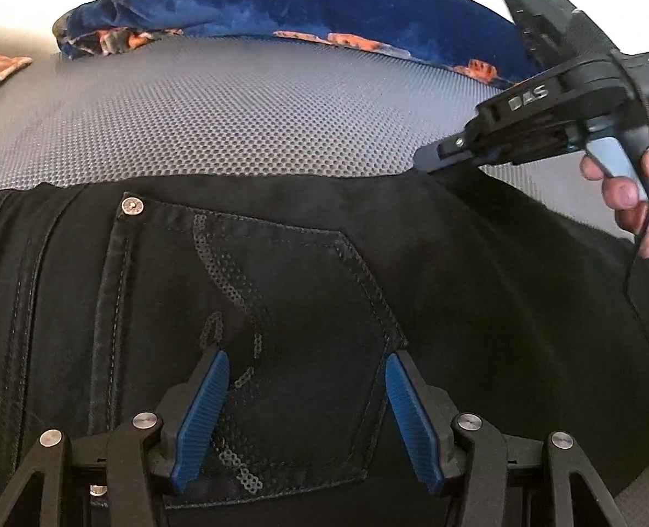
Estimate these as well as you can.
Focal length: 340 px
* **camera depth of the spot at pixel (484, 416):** 13.6cm.
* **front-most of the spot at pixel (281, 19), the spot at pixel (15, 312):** The spot at pixel (15, 312).
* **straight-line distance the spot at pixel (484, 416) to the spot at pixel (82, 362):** 17.5cm.
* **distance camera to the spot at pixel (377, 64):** 35.7cm.
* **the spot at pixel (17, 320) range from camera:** 9.1cm.
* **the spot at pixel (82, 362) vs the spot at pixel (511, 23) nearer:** The spot at pixel (82, 362).
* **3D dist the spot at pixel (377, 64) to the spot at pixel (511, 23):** 25.4cm.
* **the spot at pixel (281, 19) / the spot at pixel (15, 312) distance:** 39.4cm.
